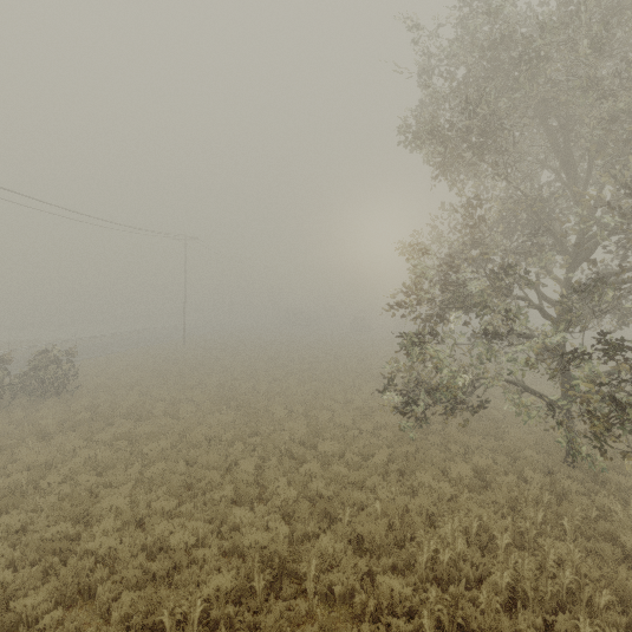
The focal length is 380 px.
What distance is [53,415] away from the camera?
58.3 feet

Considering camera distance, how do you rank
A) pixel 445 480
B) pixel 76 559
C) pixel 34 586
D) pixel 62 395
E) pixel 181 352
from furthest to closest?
pixel 181 352 → pixel 62 395 → pixel 445 480 → pixel 76 559 → pixel 34 586

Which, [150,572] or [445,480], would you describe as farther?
[445,480]

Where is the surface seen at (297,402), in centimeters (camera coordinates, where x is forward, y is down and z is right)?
(1933, 432, -92)

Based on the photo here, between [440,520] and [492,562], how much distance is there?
5.83 ft

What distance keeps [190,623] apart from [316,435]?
27.3 ft

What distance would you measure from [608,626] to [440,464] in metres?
5.74

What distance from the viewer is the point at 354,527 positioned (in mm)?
8357

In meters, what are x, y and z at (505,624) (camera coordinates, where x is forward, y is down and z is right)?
(5.98, 4.74, 2.92)

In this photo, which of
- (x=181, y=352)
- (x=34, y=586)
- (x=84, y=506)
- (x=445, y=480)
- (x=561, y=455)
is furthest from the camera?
(x=181, y=352)

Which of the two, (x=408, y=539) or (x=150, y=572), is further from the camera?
(x=408, y=539)

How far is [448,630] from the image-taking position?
5.95 m

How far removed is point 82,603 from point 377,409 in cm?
1278

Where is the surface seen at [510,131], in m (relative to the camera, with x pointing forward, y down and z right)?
(9.56, -4.86, 5.15)

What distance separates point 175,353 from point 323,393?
2131 cm

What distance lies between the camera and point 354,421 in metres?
16.1

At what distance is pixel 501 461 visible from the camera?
481 inches

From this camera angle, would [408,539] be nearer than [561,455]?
Yes

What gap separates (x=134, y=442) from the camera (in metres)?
14.5

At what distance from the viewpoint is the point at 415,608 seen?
21.8 ft
